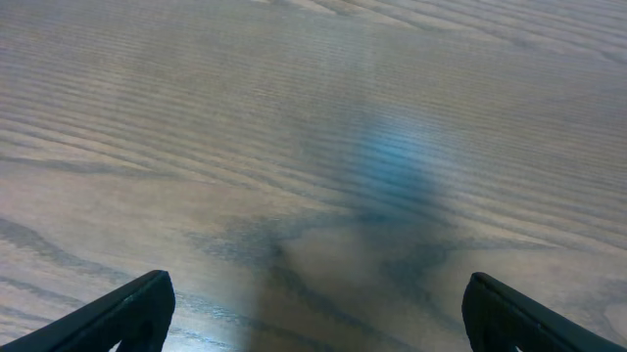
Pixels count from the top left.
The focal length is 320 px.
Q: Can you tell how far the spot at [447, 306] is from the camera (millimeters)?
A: Around 184 millimeters
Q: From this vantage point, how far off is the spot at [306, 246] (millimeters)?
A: Around 195 millimeters
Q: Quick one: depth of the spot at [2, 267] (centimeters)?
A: Around 18.1 centimeters
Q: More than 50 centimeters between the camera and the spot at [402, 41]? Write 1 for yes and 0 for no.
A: 0
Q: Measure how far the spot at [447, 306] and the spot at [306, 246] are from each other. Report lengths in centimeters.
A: Around 8.9 centimeters
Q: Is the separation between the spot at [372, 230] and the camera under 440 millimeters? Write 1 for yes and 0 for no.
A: 1
